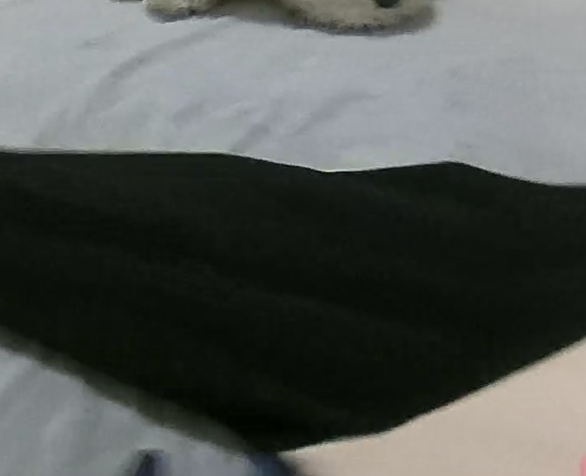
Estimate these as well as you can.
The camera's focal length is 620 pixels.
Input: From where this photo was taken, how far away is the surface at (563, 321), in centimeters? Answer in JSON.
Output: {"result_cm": 19.9}
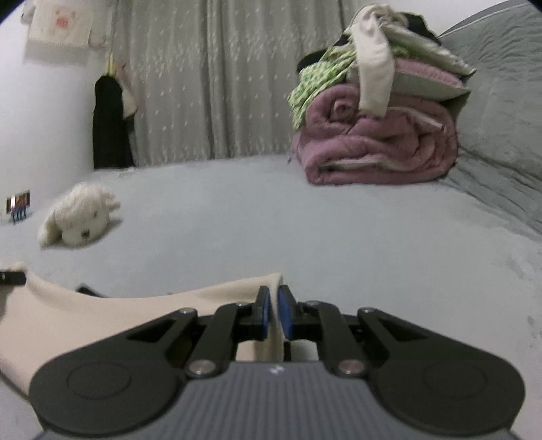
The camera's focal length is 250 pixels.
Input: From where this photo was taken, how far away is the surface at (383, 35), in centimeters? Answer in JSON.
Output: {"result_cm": 52.6}
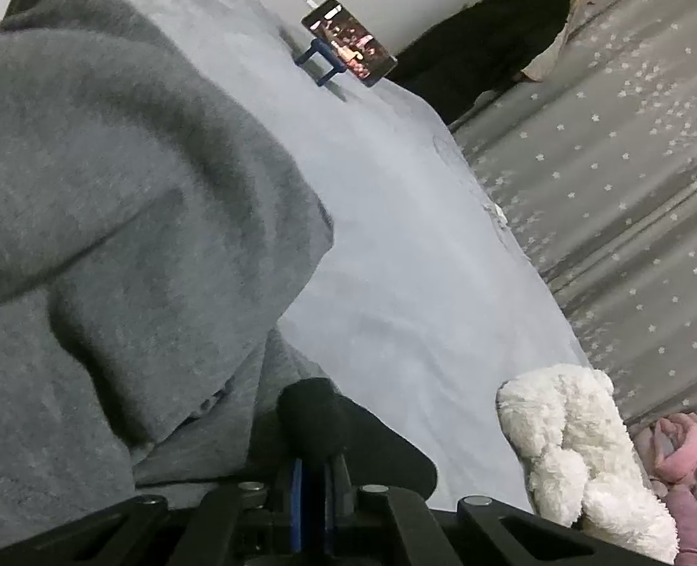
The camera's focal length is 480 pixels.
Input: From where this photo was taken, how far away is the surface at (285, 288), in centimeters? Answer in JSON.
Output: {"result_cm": 17.0}
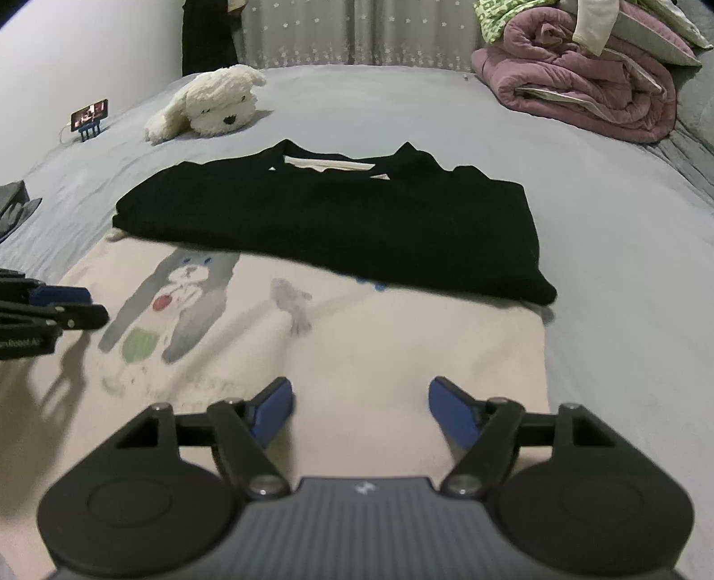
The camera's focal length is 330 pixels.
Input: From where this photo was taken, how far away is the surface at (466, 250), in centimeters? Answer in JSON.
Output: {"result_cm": 21.0}
